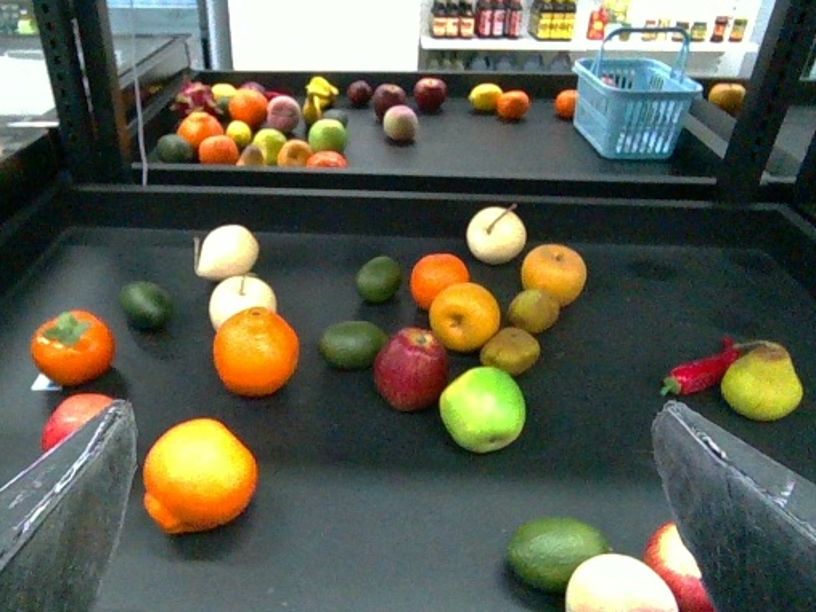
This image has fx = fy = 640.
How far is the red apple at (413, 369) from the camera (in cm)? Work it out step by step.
Physical span ~ 8.7 cm
Edges: (384, 399), (441, 342)
Span in the image = sqrt((441 - 384)**2 + (399 - 342)**2) = 81 px
Distance from the camera = focal length * physical span / span in the image = 640 * 8.7 / 81 = 68.7 cm
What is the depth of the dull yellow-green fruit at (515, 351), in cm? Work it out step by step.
Physical span ~ 5.9 cm
Edges: (489, 342), (537, 360)
Span in the image = sqrt((537 - 489)**2 + (360 - 342)**2) = 51 px
Distance from the camera = focal length * physical span / span in the image = 640 * 5.9 / 51 = 74.0 cm
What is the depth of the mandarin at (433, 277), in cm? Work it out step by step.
Physical span ~ 8.1 cm
Edges: (412, 293), (460, 258)
Span in the image = sqrt((460 - 412)**2 + (293 - 258)**2) = 59 px
Distance from the camera = focal length * physical span / span in the image = 640 * 8.1 / 59 = 87.9 cm
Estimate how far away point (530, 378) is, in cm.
75.5
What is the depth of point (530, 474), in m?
0.628
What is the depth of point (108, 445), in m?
0.089
